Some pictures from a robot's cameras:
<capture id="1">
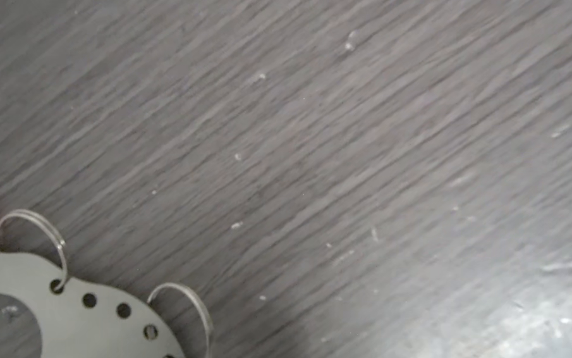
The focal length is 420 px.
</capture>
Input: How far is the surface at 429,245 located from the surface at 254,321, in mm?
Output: About 50 mm.
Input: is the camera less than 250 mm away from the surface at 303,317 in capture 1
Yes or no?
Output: Yes.
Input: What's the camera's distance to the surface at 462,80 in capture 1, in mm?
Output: About 115 mm.
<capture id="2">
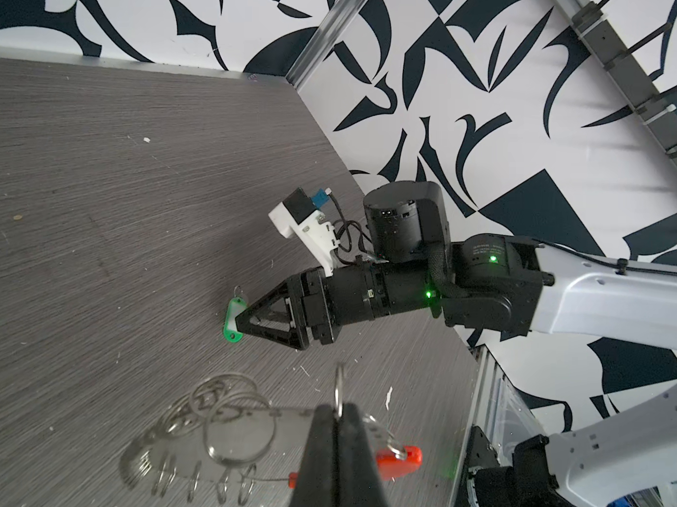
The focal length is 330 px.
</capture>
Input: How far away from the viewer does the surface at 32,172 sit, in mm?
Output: About 298 mm.
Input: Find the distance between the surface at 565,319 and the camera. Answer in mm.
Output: About 278 mm.
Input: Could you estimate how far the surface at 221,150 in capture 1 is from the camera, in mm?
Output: About 114 mm.
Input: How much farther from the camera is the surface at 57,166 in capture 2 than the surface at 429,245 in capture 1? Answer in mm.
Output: 199 mm.
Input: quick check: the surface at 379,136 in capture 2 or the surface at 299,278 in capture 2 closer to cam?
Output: The surface at 299,278 in capture 2.
